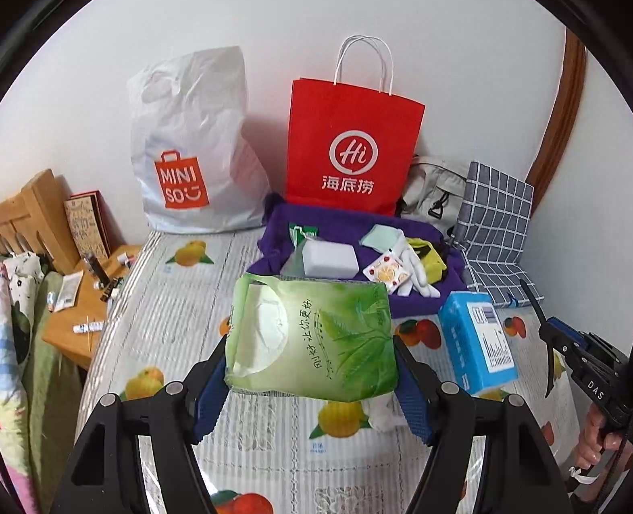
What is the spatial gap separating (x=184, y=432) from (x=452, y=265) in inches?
18.35

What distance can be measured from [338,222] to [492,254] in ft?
1.250

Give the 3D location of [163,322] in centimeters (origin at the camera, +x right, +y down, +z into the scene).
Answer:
(-21.7, 9.0, 29.4)

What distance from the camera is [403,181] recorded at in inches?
17.50

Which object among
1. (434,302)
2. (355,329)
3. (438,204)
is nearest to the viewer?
(355,329)

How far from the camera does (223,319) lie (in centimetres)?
31.7

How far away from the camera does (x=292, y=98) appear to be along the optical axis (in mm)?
335

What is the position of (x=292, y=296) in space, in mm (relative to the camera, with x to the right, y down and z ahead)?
(-10, 17, 107)

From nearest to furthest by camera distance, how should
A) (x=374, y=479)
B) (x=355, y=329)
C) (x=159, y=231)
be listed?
1. (x=355, y=329)
2. (x=374, y=479)
3. (x=159, y=231)

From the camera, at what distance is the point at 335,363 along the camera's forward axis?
9.3 centimetres

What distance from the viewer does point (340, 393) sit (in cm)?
8.7

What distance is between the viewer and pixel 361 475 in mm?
191

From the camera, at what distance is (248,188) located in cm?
39.2

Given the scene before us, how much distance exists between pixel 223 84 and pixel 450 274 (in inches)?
18.60

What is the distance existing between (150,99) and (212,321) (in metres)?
0.329

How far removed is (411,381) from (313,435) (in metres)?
0.213

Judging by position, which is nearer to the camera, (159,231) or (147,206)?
(147,206)

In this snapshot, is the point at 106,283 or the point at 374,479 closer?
the point at 374,479

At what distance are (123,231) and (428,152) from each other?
0.883 m

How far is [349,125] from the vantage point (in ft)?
1.207

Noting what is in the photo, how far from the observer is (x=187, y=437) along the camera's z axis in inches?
2.09

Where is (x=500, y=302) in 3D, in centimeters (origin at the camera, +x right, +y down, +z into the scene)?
(36.0, 8.1, 37.8)
